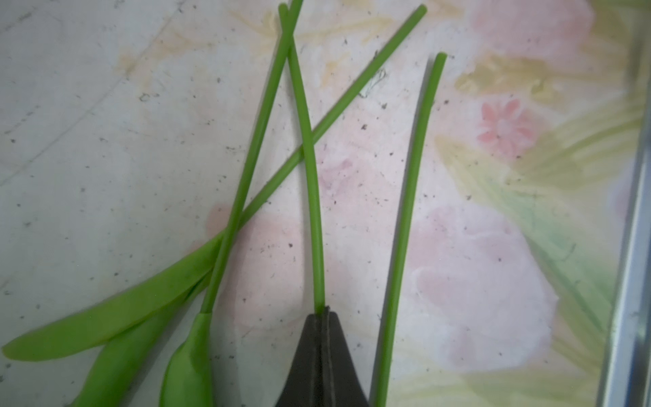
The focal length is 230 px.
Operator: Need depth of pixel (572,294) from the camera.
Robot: approximately 10.7 cm
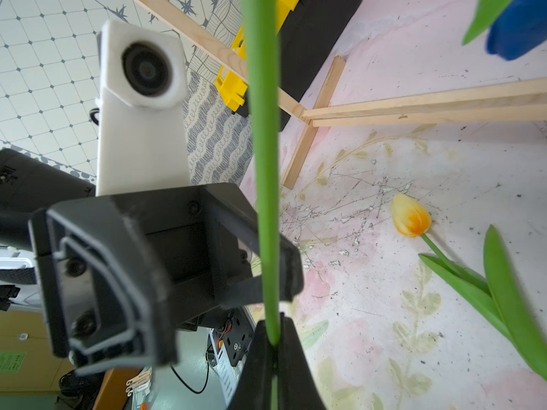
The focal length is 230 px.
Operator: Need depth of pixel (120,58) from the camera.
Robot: approximately 10.1 cm
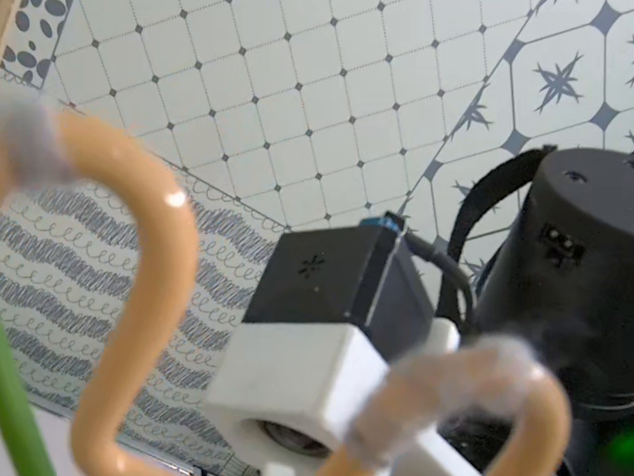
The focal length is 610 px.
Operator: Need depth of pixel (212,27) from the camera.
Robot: approximately 55.7 cm
